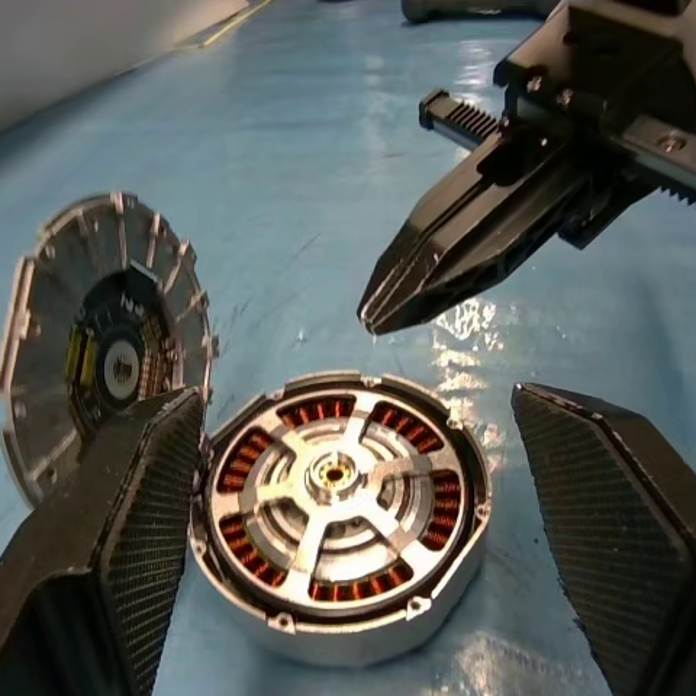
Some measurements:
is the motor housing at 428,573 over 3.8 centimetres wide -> yes
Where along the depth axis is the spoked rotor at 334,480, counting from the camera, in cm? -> It's about 18.1 centimetres away.
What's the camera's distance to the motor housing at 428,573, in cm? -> 15.4 centimetres.
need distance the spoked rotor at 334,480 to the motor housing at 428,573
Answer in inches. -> Looks like 1.6 inches.
